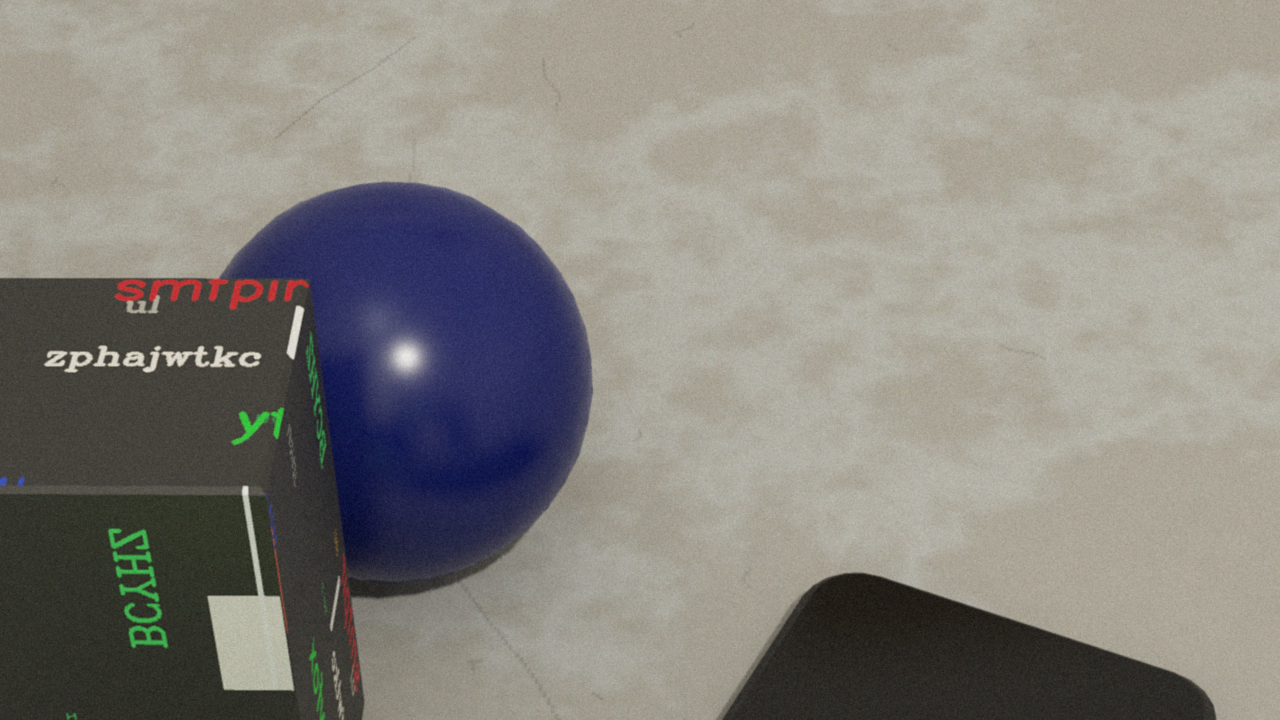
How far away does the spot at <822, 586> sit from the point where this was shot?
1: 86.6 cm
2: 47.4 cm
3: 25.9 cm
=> 2
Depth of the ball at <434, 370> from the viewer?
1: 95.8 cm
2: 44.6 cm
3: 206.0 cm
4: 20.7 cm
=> 2
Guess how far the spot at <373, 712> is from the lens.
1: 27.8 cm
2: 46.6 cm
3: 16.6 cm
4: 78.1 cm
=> 2
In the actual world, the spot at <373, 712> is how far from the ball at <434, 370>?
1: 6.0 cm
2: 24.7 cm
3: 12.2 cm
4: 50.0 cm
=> 1
